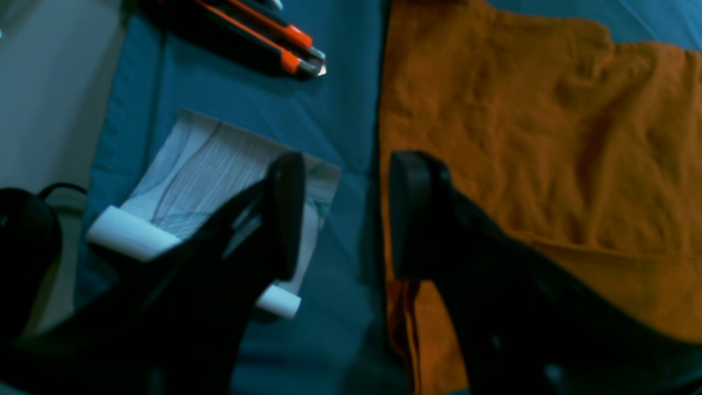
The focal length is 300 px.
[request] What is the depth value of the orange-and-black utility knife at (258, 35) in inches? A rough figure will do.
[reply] 8 in
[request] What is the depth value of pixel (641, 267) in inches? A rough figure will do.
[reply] 9 in
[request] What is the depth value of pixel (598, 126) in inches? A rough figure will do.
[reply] 10 in
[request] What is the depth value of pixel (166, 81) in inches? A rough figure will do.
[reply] 8 in
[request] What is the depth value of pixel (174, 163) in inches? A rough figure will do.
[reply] 8 in
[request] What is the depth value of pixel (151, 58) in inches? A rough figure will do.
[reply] 8 in
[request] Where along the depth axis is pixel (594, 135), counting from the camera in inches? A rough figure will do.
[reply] 9 in
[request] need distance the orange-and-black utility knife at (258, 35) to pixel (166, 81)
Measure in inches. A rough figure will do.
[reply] 3 in
